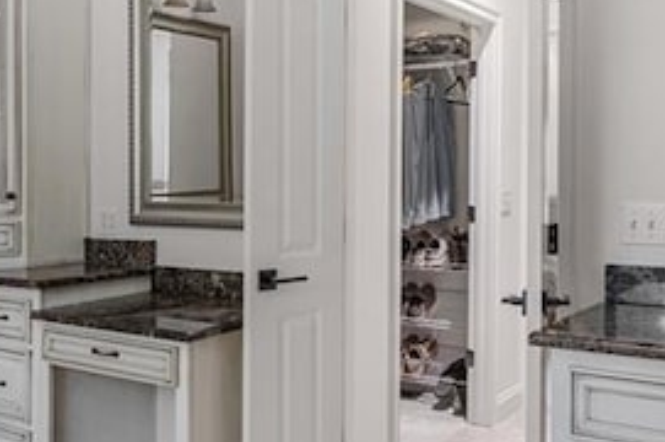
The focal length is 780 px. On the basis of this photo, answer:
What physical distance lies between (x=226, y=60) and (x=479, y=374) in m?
2.17

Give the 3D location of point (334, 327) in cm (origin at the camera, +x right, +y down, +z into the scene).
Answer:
(1, 37, 272)

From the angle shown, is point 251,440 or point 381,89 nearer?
point 251,440

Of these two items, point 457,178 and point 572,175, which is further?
point 457,178

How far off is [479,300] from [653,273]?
6.53 ft

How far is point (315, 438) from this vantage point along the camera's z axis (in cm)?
266

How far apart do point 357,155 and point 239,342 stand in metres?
0.86

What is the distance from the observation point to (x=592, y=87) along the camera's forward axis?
2.26 m

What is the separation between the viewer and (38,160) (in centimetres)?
332

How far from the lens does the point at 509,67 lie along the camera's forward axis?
13.8 ft

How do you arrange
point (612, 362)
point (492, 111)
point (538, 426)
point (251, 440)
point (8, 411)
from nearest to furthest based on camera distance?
1. point (612, 362)
2. point (538, 426)
3. point (251, 440)
4. point (8, 411)
5. point (492, 111)

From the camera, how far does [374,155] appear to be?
309cm

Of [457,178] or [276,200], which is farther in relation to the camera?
[457,178]

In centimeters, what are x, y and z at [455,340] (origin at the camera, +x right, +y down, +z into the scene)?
(74, 71, 474)

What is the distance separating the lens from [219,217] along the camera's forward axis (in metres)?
3.08

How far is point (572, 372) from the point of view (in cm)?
173

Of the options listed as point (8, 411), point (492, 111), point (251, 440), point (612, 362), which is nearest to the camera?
point (612, 362)

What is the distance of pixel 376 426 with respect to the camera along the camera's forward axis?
3.15 metres

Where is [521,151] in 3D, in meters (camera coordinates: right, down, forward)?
(1.03, -0.38, 4.26)

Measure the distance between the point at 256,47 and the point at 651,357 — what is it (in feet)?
4.63

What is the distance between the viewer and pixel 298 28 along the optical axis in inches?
98.5

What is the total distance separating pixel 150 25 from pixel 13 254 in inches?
44.4

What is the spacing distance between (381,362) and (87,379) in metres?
1.14
